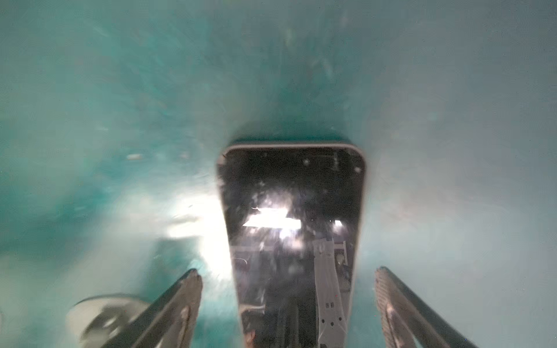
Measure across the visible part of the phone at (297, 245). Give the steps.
True span ≈ 7.3 cm
Opposite edges: (229, 245), (356, 245)
Apparent span = 356 − 229 = 127 px
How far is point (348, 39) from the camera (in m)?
0.08
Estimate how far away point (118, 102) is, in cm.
9.5
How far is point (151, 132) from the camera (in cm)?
10.0
